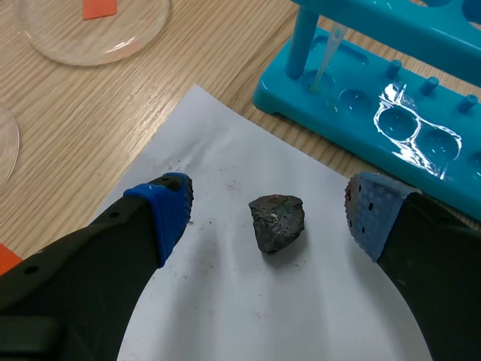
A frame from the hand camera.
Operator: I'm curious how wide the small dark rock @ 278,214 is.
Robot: Probably around 2.1 cm.
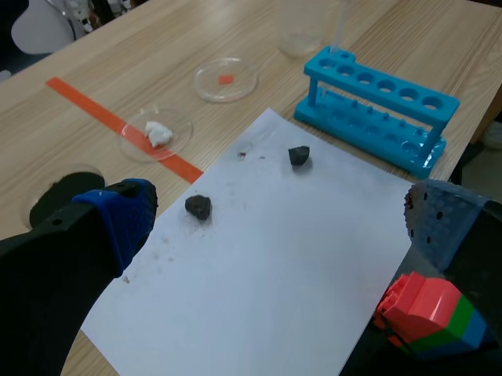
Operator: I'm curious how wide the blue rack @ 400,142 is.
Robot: Probably around 7.6 cm.
